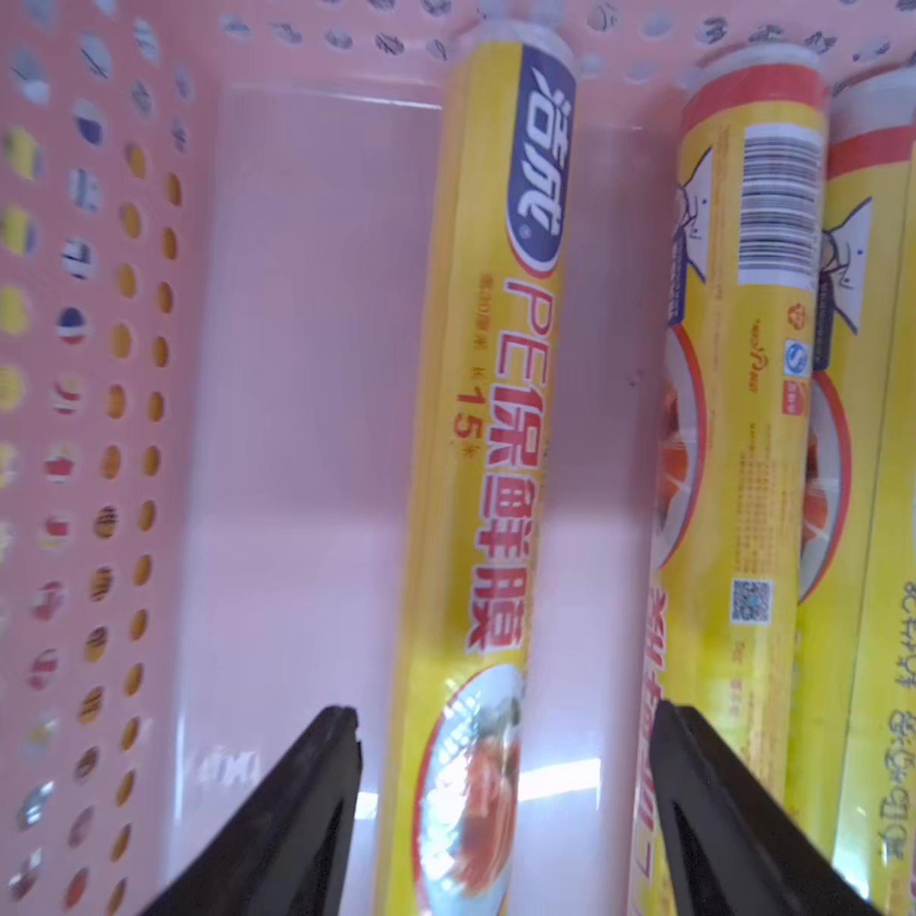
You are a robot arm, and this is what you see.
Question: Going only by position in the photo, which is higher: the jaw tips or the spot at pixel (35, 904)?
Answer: The jaw tips

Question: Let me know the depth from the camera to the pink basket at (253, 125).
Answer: 168 millimetres

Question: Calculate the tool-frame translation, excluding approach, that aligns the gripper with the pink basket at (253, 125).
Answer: Left by 83 millimetres, up by 102 millimetres

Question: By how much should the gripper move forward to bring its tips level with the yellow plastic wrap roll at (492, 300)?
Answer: 77 millimetres

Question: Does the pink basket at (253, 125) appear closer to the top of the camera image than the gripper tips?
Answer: Yes

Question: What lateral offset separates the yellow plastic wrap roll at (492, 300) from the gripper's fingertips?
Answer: Left by 3 millimetres

